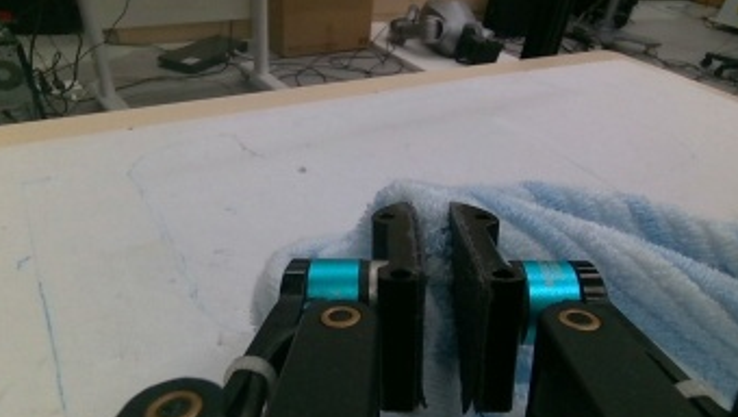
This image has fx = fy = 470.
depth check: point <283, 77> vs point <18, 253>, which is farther point <283, 77>
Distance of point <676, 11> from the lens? 415.8cm
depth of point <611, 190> 32.4cm
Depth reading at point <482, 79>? 48.6cm
